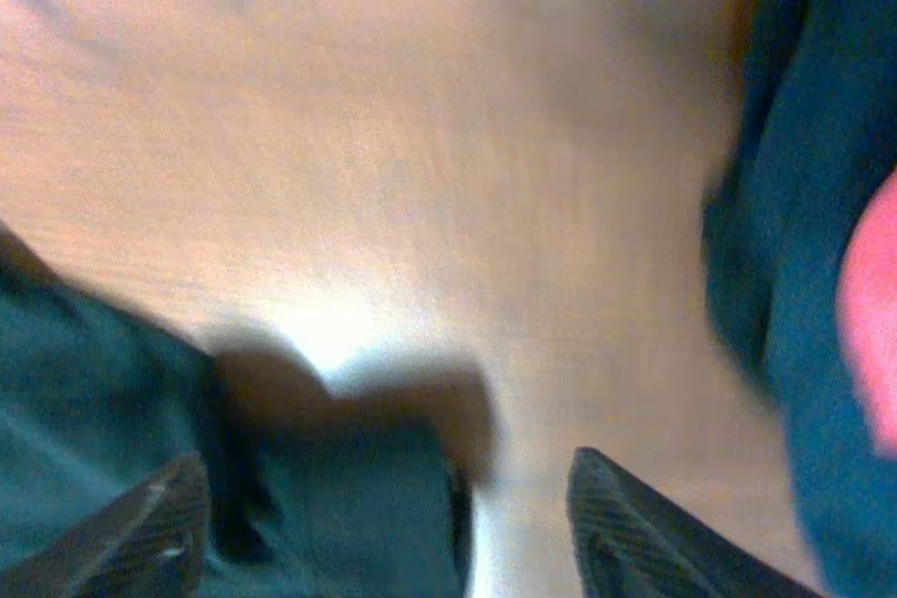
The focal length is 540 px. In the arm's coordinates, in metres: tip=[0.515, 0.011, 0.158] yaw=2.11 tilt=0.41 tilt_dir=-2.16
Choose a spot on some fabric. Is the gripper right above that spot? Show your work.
Fabric: pixel (881, 264)
Where the gripper would land: (448, 348)
Error right in the picture ≈ 0.119 m
Error up in the picture ≈ 0.042 m
Picture right, in the arm's axes = (cos(yaw), sin(yaw)) = (cos(2.11), sin(2.11)) = (-0.513, 0.858)
Picture up, in the arm's axes = (-sin(yaw), cos(yaw)) = (-0.858, -0.513)
Move = error right * picture right + error up * picture up = 0.119 * (-0.513, 0.858) + 0.042 * (-0.858, -0.513) = (-0.097, 0.081) m
Goal = tip + move = (0.515, 0.011) + (-0.097, 0.081) = (0.418, 0.092) m
Distance to move = sqrt((-0.097)^2 + 0.081^2) = 0.126 m
Lined up (within 0.02 m)? 0.126 >= 0.02, so no
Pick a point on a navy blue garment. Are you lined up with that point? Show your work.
Navy blue garment: pixel (833, 60)
Where the gripper would land: (448, 348)
Error right in the picture ≈ 0.115 m
Error up in the picture ≈ 0.101 m
Picture right, in the arm's axes = (cos(yaw), sin(yaw)) = (cos(2.11), sin(2.11)) = (-0.513, 0.858)
Picture up, in the arm's axes = (-sin(yaw), cos(yaw)) = (-0.858, -0.513)
Move = error right * picture right + error up * picture up = 0.115 * (-0.513, 0.858) + 0.101 * (-0.858, -0.513) = (-0.146, 0.047) m
Goal = tip + move = (0.515, 0.011) + (-0.146, 0.047) = (0.369, 0.058) m
Distance to move = sqrt((-0.146)^2 + 0.047^2) = 0.153 m
Lined up (within 0.02 m)? 0.153 >= 0.02, so no
